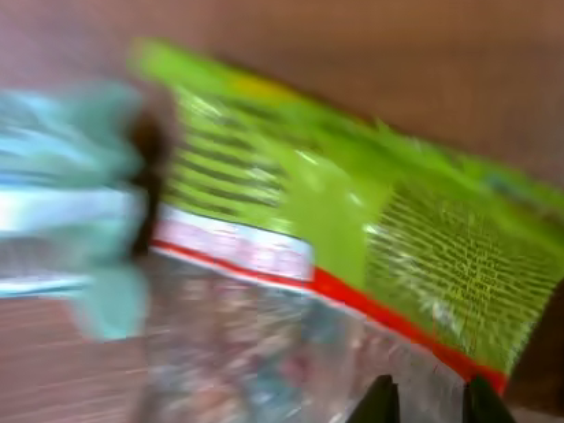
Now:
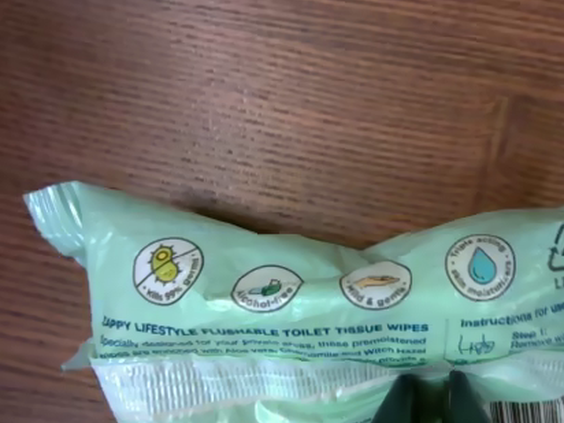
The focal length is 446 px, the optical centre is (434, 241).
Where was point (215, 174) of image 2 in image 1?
out of view
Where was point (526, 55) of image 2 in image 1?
out of view
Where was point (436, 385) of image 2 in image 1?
moved
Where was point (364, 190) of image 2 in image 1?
out of view
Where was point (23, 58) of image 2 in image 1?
out of view
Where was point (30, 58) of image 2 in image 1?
out of view
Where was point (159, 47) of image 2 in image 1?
out of view
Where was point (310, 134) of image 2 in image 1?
out of view
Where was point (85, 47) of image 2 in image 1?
out of view
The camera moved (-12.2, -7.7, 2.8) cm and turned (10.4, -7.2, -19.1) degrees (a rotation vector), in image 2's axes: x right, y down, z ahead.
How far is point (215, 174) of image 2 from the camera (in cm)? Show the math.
In image 1: out of view, so can't triangulate
Estimated depth: about 11.7 cm
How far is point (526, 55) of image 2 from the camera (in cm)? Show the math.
In image 1: out of view, so can't triangulate
Estimated depth: about 11.7 cm
